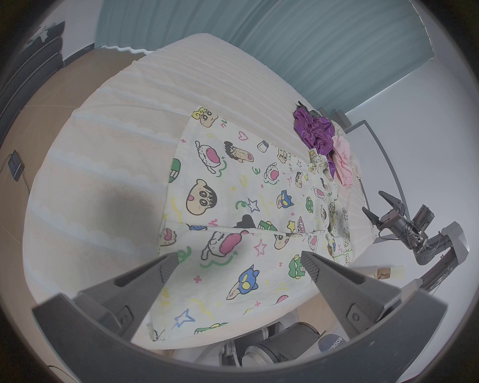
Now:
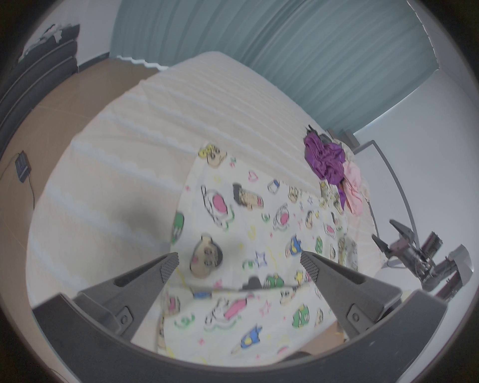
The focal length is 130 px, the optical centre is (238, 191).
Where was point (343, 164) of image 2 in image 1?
[332, 138]
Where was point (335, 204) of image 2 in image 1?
[325, 172]
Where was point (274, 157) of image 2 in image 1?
[262, 124]
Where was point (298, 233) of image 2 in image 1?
[288, 189]
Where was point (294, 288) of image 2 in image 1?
[288, 234]
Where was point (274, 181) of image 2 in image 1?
[263, 142]
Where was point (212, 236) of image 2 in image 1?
[206, 181]
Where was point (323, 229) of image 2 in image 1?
[313, 191]
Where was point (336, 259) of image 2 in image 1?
[327, 222]
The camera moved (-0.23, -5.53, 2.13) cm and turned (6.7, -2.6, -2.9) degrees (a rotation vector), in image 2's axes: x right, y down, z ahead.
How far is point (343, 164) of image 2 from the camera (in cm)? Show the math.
In image 1: (332, 138)
Lens distortion: too large to triangulate
Estimated depth ≈ 54.4 cm
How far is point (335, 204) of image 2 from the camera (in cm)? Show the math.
In image 1: (325, 172)
Lens distortion: too large to triangulate
Estimated depth ≈ 40.6 cm
